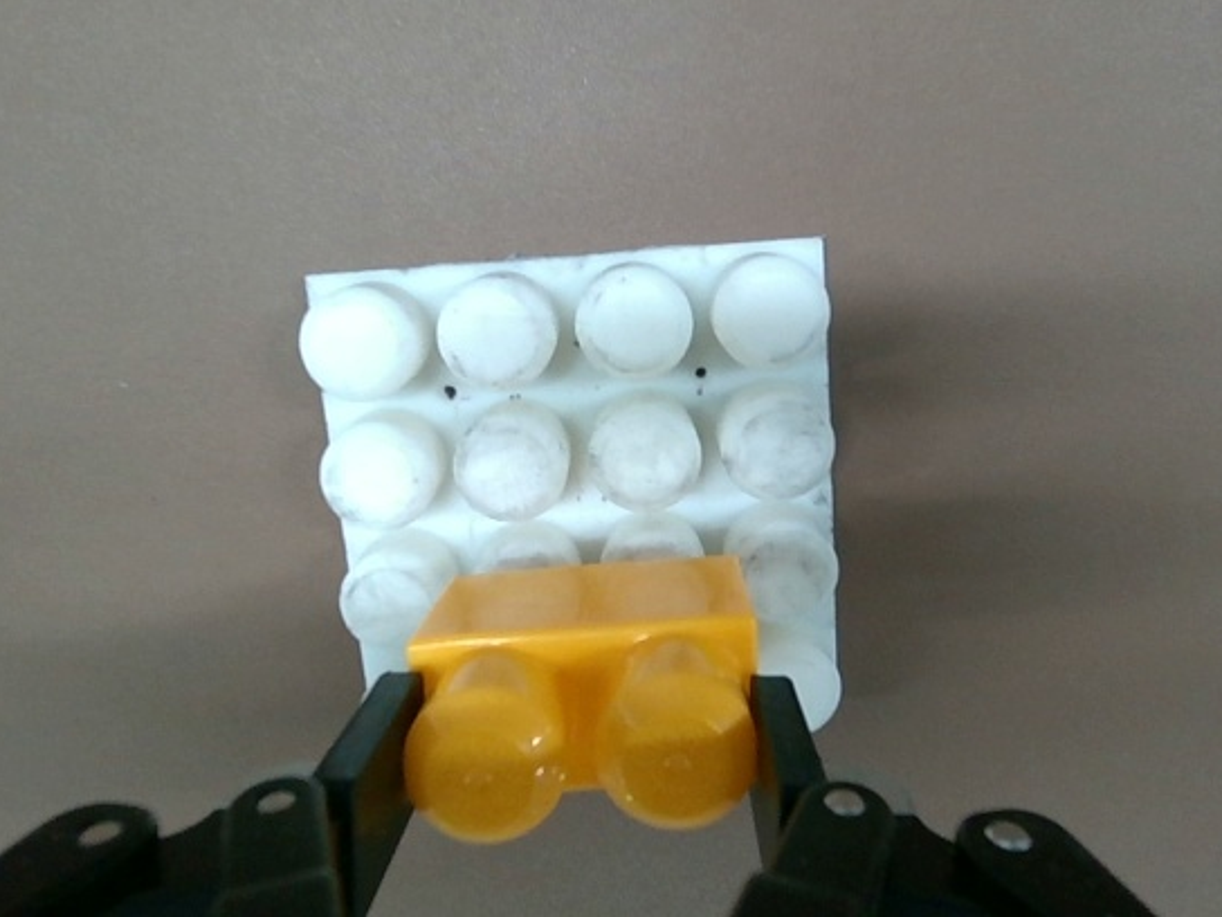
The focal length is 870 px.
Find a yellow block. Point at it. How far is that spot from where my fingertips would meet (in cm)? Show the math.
Where the fingertips would meet: at (585, 716), depth ≈ 16.4 cm
Yellow block: at (580, 675), depth ≈ 15.5 cm
Forward = object depth − fingertip depth = 15.5 − 16.4 = -0.9 cm
Right of the fingertips ≈ 0.0 cm
Down from the fingertips ≈ -1.1 cm
Straight-line distance = √(forward² + right² + down²) = √((-0.9)² + 0.0² + (-1.1)²) = 1.4 cm
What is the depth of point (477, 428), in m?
0.21
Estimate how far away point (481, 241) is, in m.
0.22
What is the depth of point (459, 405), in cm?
22.0
